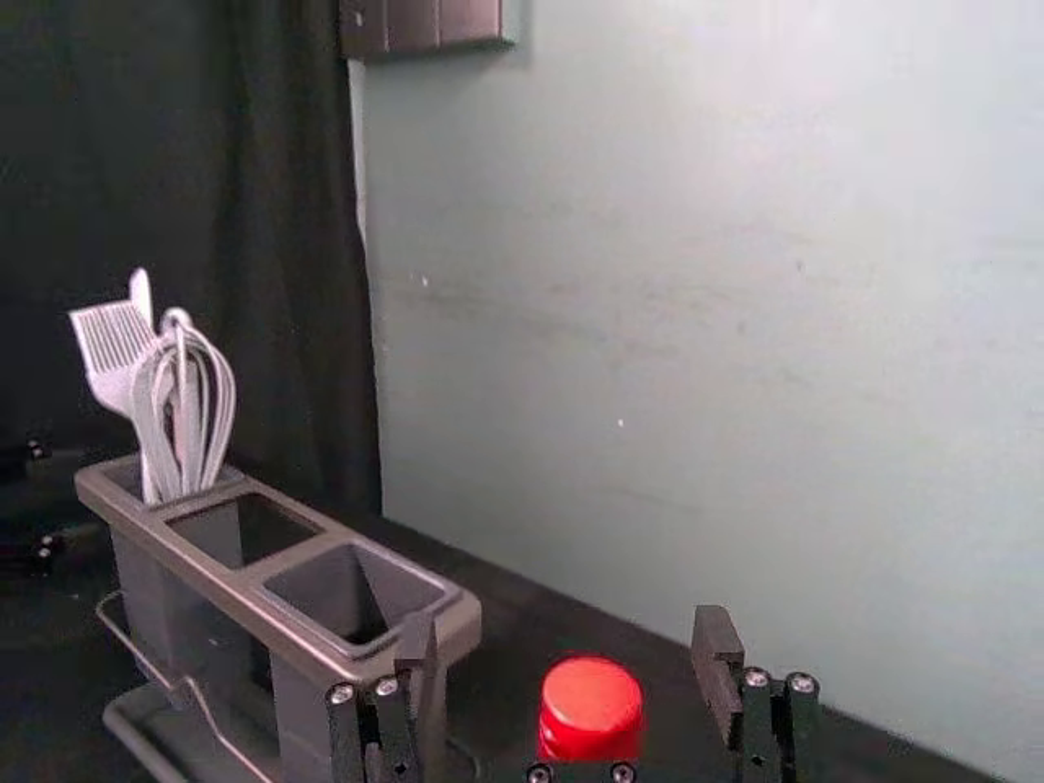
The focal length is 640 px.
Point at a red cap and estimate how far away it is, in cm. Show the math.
Position in the image: (592, 700)
Edge pixels: (542, 709), (641, 709)
Size in pixels = 641 - 542 = 99 px
True size ≈ 2.9 cm
Distance from the camera = focal length × true size / size in pixels = 640 × 2.9 / 99 = 18.7 cm
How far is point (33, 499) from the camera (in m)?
0.68
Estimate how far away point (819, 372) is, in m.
0.65
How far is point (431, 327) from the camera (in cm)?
93.4
